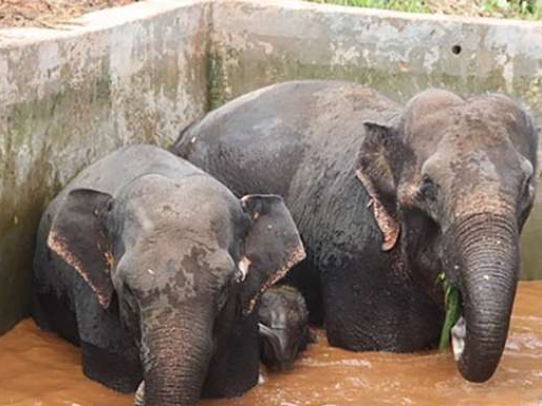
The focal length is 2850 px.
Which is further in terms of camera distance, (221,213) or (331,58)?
(331,58)

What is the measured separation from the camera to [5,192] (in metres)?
13.9

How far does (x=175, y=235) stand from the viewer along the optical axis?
1165 centimetres

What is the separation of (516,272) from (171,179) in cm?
155

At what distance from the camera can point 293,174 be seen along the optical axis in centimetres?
1509

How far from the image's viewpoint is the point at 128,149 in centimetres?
1420

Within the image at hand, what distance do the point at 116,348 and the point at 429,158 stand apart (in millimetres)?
1657

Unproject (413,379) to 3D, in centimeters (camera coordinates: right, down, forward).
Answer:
(67, 83, 1344)

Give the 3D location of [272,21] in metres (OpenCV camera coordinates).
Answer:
(0.01, -1.10, 17.26)

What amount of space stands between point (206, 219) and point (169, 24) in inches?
197

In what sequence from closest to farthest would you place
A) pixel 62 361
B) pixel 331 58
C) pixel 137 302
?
pixel 137 302 → pixel 62 361 → pixel 331 58

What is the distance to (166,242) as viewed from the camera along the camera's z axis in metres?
11.6

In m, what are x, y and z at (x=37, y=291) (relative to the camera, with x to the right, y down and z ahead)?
(-1.17, 0.44, 14.30)

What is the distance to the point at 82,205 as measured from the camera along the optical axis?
12.7 m

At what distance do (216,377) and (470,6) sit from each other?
623 cm

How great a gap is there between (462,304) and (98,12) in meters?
4.19

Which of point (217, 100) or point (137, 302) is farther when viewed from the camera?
point (217, 100)

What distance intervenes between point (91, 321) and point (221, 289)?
5.21 feet

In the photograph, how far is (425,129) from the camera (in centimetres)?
1328

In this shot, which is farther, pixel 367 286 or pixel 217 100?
pixel 217 100

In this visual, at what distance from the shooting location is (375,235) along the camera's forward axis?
45.9 feet

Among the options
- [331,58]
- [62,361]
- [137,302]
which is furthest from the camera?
[331,58]

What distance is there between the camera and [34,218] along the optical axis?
569 inches
